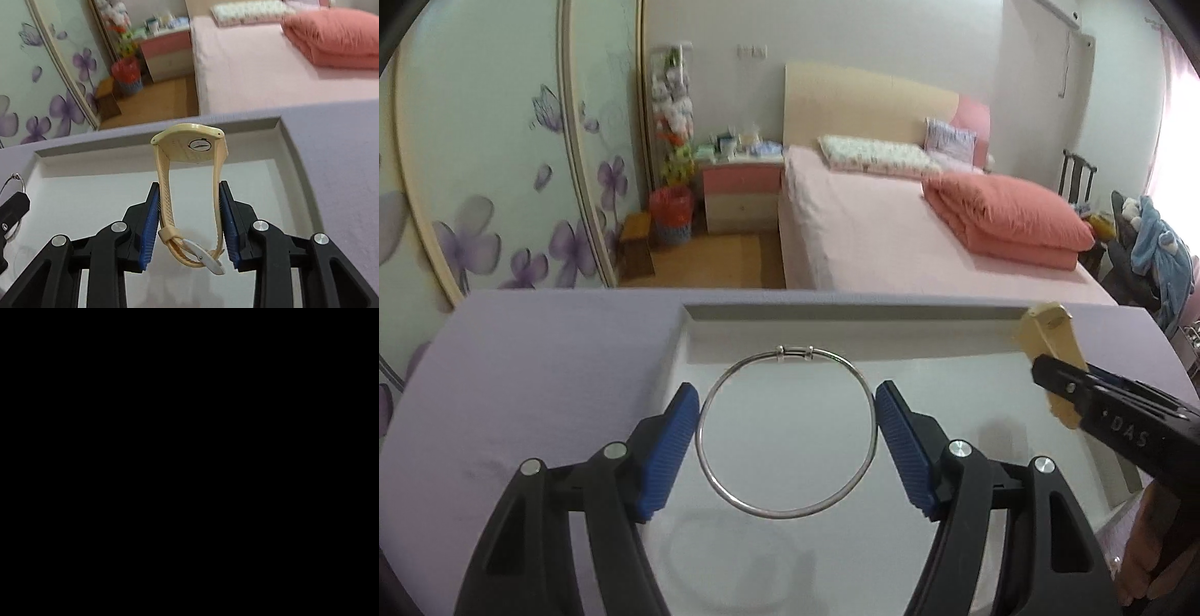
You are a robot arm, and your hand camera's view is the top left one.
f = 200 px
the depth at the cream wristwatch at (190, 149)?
12.4 centimeters
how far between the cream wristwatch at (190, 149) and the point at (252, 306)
12.2 centimeters
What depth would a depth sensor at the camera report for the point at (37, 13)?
79.3 centimeters
